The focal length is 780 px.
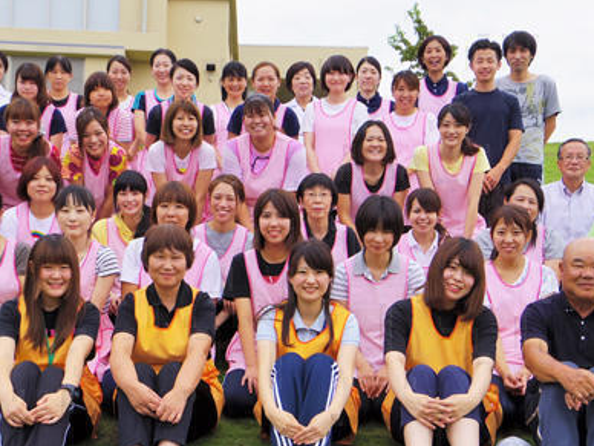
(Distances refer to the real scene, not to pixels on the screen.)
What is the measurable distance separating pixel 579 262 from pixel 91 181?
13.5 feet

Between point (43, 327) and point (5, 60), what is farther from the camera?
point (5, 60)

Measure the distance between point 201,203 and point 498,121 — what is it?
2.68 meters

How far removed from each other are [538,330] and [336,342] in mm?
1106

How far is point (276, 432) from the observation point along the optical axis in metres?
4.05

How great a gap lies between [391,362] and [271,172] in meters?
2.79

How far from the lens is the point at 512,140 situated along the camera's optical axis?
6915 mm

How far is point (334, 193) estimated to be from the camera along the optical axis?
5.61 meters

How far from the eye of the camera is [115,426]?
483 cm

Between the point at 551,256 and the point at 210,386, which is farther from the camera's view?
the point at 551,256

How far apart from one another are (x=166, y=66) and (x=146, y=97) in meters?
0.42

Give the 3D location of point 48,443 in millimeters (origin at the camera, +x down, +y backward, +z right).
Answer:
(1115, -3876, -1259)

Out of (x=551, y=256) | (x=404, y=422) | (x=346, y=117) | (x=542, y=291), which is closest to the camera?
(x=404, y=422)

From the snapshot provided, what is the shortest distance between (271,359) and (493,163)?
3494 millimetres

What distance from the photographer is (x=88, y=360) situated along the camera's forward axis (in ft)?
14.6

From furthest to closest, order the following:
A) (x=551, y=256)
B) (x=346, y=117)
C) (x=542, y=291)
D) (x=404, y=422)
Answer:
(x=346, y=117) > (x=551, y=256) > (x=542, y=291) > (x=404, y=422)

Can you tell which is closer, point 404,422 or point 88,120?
point 404,422

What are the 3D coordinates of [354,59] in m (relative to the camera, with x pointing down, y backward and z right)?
(-5.64, -27.51, 1.98)

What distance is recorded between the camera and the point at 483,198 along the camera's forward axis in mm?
6903

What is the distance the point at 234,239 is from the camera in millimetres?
5843

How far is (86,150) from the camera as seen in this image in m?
6.59

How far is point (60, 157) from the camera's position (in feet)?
22.5

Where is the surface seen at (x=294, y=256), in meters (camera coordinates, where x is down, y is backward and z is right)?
(0.19, -4.40, -0.01)
